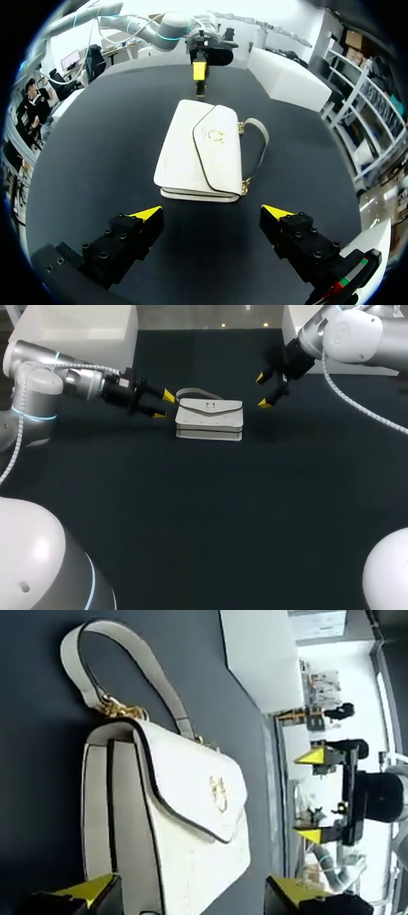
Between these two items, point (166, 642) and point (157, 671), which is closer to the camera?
point (157, 671)

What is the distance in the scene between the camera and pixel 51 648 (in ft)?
0.501

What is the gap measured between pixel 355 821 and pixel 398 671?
4.895 m

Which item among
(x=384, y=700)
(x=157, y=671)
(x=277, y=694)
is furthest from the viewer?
(x=384, y=700)

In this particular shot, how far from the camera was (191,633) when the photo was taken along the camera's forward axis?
1.293 feet

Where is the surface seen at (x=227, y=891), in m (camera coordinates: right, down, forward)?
(0.041, 0.211, 0.413)

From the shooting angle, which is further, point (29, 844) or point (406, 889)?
point (406, 889)

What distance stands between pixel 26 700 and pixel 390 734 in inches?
201.53

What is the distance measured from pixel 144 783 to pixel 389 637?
5323mm

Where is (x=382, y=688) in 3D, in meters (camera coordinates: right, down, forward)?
(3.163, -1.366, 4.013)

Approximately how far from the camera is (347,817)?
1.155 feet

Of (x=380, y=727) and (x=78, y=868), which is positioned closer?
(x=78, y=868)

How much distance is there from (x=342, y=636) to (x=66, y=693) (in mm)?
5256

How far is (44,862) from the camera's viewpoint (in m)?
0.134

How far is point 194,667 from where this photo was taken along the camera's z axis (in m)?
0.389

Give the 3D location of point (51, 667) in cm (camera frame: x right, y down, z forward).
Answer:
(-9.9, -6.4, 15.3)

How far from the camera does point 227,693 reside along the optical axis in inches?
21.33

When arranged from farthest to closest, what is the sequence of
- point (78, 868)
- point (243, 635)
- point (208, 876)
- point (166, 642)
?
point (243, 635)
point (166, 642)
point (208, 876)
point (78, 868)

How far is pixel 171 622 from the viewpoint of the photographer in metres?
0.333

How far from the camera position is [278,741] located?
133.6 cm

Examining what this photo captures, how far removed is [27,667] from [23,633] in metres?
0.025

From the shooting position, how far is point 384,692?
13.032 feet

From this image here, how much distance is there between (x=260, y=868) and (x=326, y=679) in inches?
195.66
